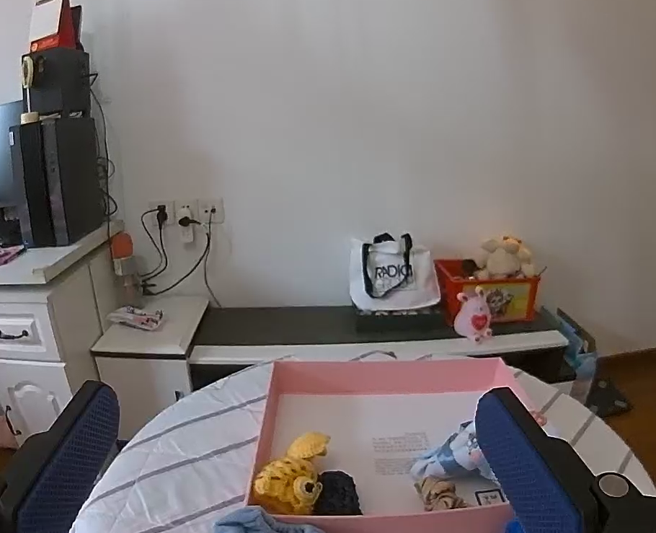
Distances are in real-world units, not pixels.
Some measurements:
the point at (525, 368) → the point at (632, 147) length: 3.3ft
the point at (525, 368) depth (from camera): 4.4ft
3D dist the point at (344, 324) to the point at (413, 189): 1.6ft
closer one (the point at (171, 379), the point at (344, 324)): The point at (171, 379)
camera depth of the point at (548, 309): 5.3ft
